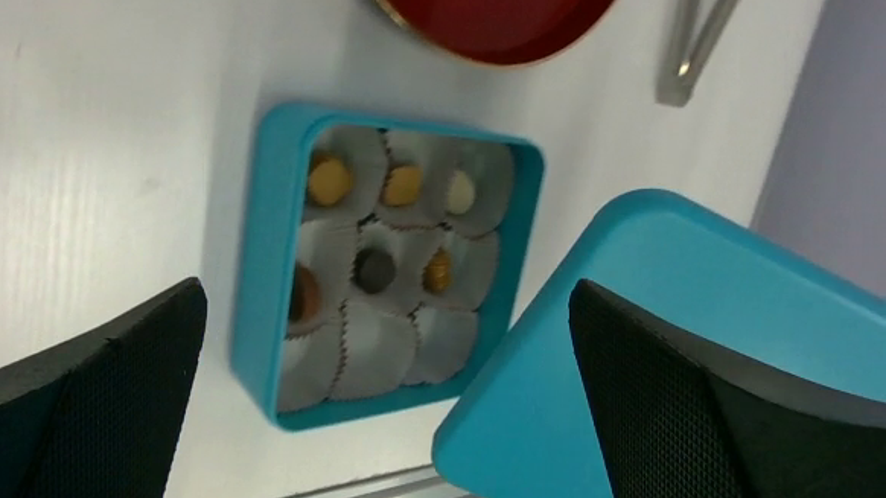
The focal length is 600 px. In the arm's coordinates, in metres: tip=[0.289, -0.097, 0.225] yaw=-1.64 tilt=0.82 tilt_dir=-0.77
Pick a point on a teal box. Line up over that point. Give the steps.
Teal box: at (293, 127)
Going straight down, the gripper lands at: (160, 164)
Offset right in the image: about 0.060 m
Offset up in the image: about 0.019 m
Image right, in the arm's axes = (cos(yaw), sin(yaw)) = (cos(-1.64), sin(-1.64)) = (-0.069, -0.998)
Image up, in the arm's axes = (-sin(yaw), cos(yaw)) = (0.998, -0.069)
Move = offset right * image right + offset up * image up = 0.060 * (-0.069, -0.998) + 0.019 * (0.998, -0.069) = (0.015, -0.061) m
New position = tip + move = (0.289, -0.097) + (0.015, -0.061) = (0.304, -0.158) m
Length of the move = sqrt(0.015^2 + (-0.061)^2) = 0.063 m
Lined up to begin with (within 0.02 m)? 0.063 >= 0.02, so no
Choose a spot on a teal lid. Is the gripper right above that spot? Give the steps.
Teal lid: at (515, 443)
Going straight down, the gripper lands at: (160, 164)
Offset right in the image: about 0.104 m
Offset up in the image: about -0.117 m
Image right, in the arm's axes = (cos(yaw), sin(yaw)) = (cos(-1.64), sin(-1.64)) = (-0.069, -0.998)
Image up, in the arm's axes = (-sin(yaw), cos(yaw)) = (0.998, -0.069)
Move = offset right * image right + offset up * image up = 0.104 * (-0.069, -0.998) + (-0.117) * (0.998, -0.069) = (-0.124, -0.096) m
New position = tip + move = (0.289, -0.097) + (-0.124, -0.096) = (0.165, -0.193) m
Length of the move = sqrt((-0.124)^2 + (-0.096)^2) = 0.157 m
Lined up (within 0.02 m)? 0.157 >= 0.02, so no
